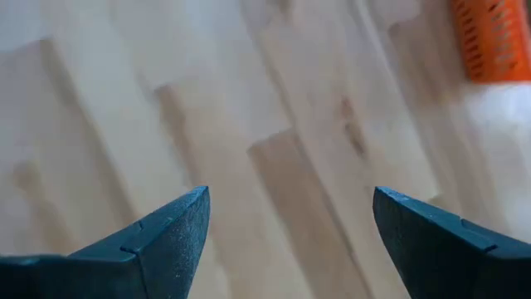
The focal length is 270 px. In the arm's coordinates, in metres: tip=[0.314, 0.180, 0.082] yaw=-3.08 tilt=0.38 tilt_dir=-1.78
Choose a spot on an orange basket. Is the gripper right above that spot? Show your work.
Orange basket: pixel (491, 20)
Where the gripper would land: (270, 176)
Error right in the image: about 0.153 m
Error up in the image: about 0.113 m
Image right, in the arm's axes = (cos(yaw), sin(yaw)) = (cos(-3.08), sin(-3.08)) = (-0.998, -0.062)
Image up, in the arm's axes = (-sin(yaw), cos(yaw)) = (0.062, -0.998)
Move = error right * image right + error up * image up = 0.153 * (-0.998, -0.062) + 0.113 * (0.062, -0.998) = (-0.146, -0.122) m
Goal = tip + move = (0.314, 0.180) + (-0.146, -0.122) = (0.168, 0.058) m
Length of the move = sqrt((-0.146)^2 + (-0.122)^2) = 0.190 m
Lined up (within 0.02 m)? 0.190 >= 0.02, so no
